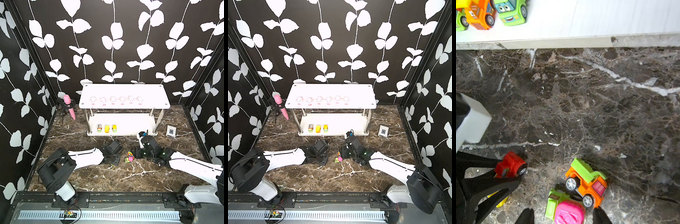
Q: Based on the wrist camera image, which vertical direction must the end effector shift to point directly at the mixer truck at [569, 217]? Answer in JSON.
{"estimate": "down"}
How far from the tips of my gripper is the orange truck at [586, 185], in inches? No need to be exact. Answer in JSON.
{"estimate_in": 3}
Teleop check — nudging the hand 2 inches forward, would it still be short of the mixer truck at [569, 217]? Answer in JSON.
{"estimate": false}
